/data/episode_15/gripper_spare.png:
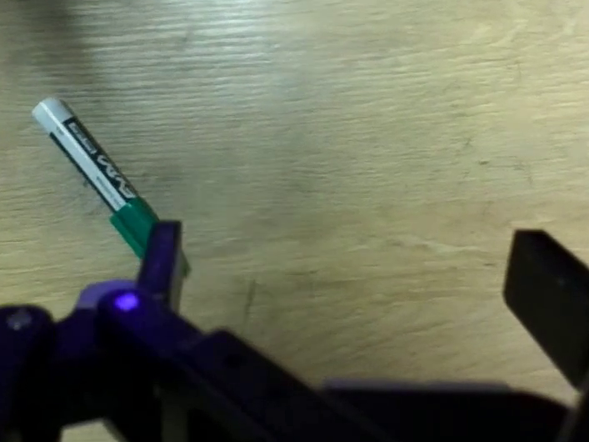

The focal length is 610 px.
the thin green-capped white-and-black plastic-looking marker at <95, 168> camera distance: 335 millimeters.
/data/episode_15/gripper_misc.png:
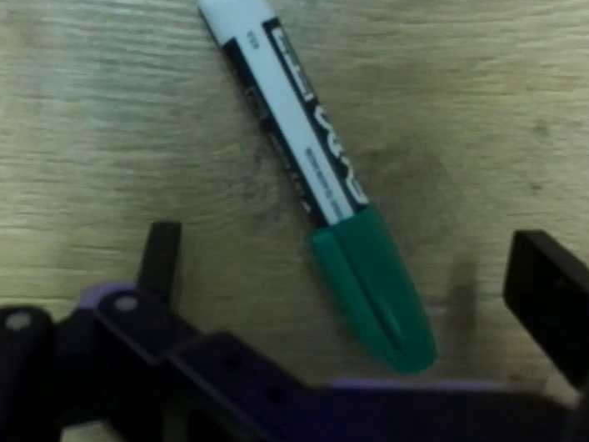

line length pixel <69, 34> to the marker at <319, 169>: 84 millimeters.
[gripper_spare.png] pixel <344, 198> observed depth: 375 millimeters.
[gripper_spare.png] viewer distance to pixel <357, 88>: 373 millimeters.
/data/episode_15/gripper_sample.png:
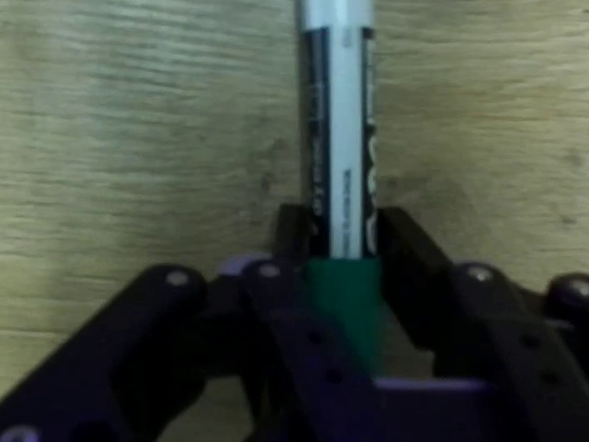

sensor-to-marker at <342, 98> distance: 155 millimeters.
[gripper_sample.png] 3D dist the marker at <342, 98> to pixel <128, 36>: 62 millimeters.
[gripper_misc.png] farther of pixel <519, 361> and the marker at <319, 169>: Pixel <519, 361>.
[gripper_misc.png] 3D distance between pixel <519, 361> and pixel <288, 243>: 84 millimeters.
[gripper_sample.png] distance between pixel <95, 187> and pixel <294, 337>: 92 millimeters.
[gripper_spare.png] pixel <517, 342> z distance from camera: 395 millimeters.
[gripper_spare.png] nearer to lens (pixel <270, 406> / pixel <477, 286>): Pixel <270, 406>.
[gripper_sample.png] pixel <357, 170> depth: 157 millimeters.
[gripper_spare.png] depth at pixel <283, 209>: 371 millimeters.
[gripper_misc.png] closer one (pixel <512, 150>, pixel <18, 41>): Pixel <18, 41>.
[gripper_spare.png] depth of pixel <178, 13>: 356 millimeters.
